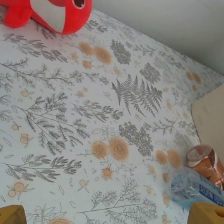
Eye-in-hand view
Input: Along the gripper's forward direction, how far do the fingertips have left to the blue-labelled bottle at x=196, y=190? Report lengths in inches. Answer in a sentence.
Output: Along where the gripper points, the separation between its tips and the blue-labelled bottle at x=196, y=190 is 10.0 inches.
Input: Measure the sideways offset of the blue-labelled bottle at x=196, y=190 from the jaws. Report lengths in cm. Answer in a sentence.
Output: The left-right offset of the blue-labelled bottle at x=196, y=190 with respect to the end effector is 15.1 centimetres right.
